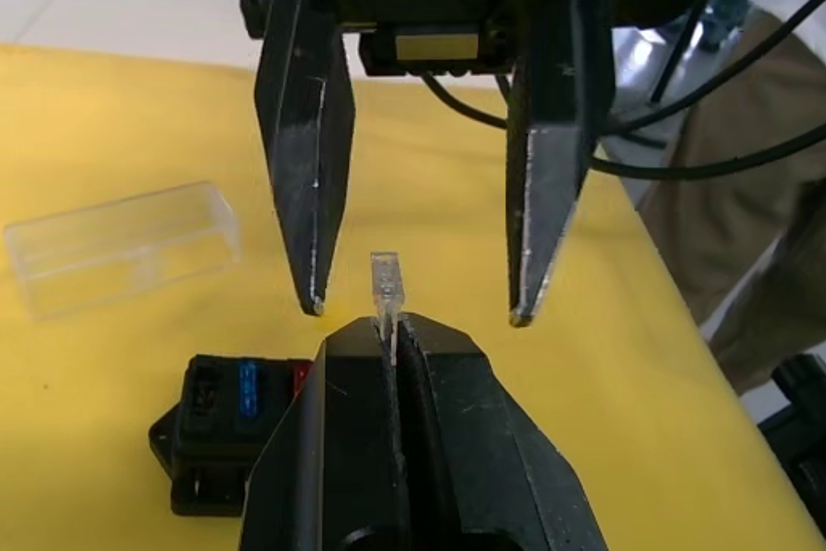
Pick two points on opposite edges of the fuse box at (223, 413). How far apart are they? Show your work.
Real size ≈ 5.4 cm
Edge pixels: (175, 513), (250, 358)
Size in the image = √((250 - 175)² + (513 - 358)²) = 172 px
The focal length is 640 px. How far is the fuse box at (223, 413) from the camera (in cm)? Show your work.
Depth = focal length · real size / size in the image = 640 · 5.4 / 172 = 20.1 cm
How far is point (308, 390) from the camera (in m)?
0.074
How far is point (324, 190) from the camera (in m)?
0.111
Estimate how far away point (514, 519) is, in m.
0.060
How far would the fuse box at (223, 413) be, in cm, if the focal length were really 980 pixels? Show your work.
Depth = focal length · real size / size in the image = 980 · 5.4 / 172 = 30.8 cm
